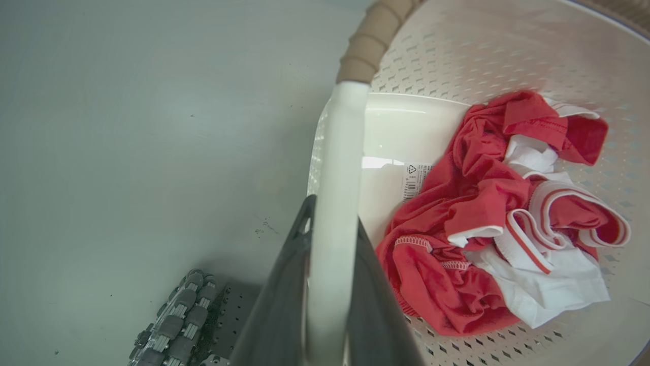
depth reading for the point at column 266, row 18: 0.333 metres.
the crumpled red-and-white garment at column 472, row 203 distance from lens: 0.177 metres.
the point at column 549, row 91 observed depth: 0.187 metres.
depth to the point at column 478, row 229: 0.169 metres.
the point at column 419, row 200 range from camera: 0.213 metres.
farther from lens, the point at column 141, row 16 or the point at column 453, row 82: The point at column 141, row 16.
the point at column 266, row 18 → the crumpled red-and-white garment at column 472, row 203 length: 0.347 metres.
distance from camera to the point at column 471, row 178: 0.201 metres.
